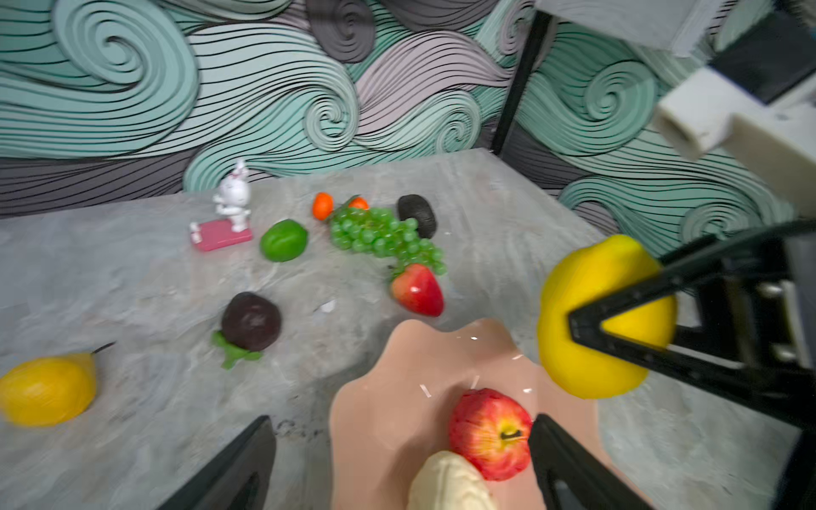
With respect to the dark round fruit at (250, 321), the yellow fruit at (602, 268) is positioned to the right in the frame.
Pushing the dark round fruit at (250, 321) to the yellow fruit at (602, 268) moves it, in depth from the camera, closer
